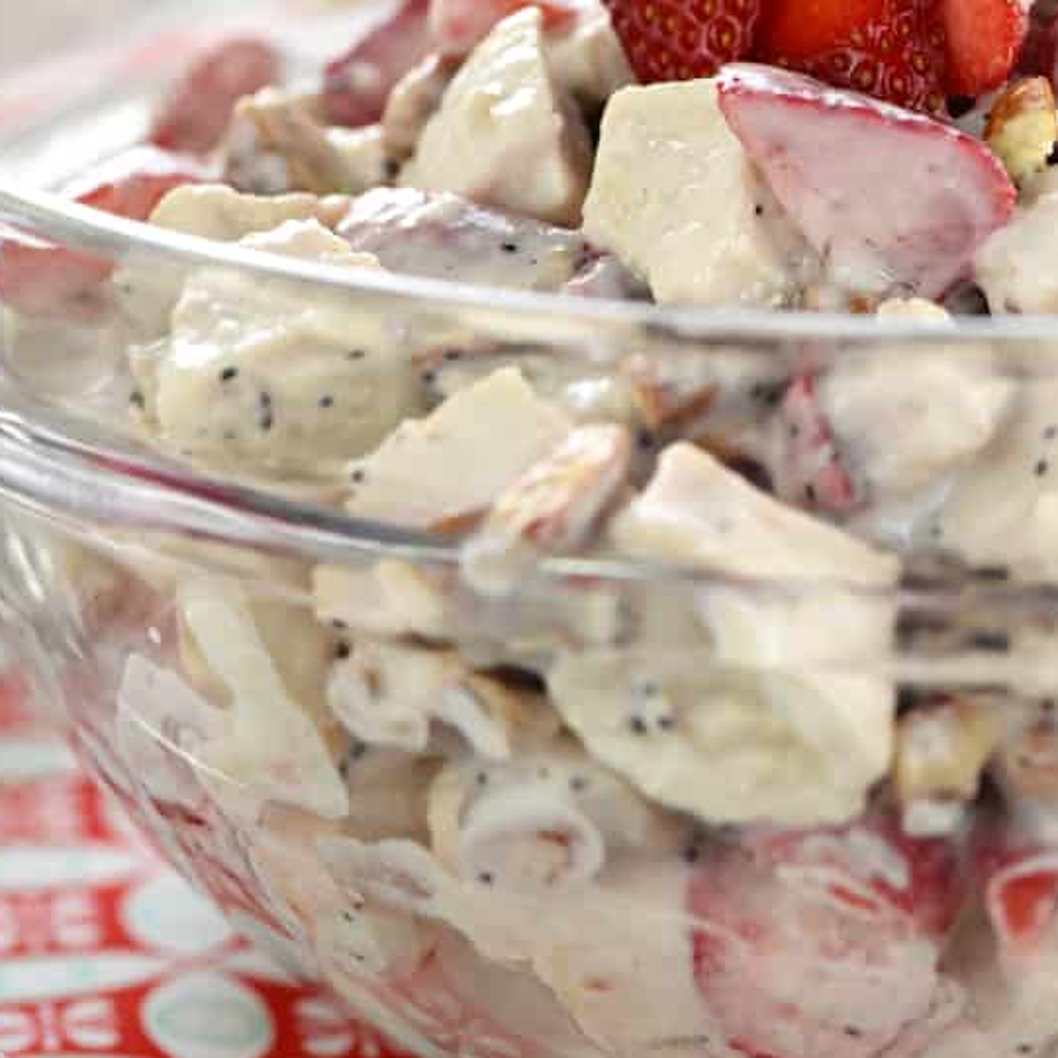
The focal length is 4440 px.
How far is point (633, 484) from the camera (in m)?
0.362
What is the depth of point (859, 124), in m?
0.385
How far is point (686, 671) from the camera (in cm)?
36.0
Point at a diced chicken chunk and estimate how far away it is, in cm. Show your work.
Location: (755, 665)
Opposite edges: (714, 459), (763, 816)
Apparent span = √((763 − 714)² + (816 − 459)²) = 360 px
True span ≈ 2.9 cm
Distance = focal length × true span / apparent span = 4440 × 2.9 / 360 = 35.8 cm
